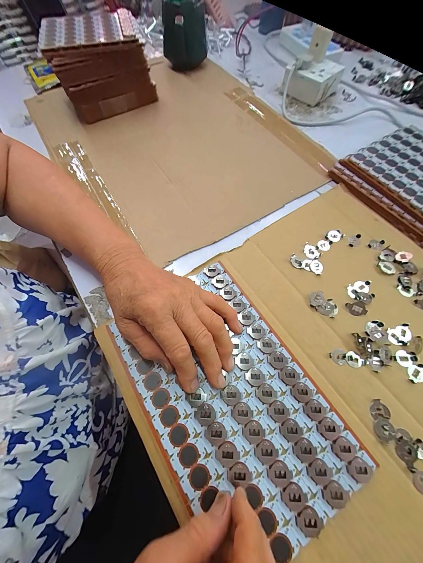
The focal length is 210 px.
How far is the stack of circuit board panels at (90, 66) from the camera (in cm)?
38.4
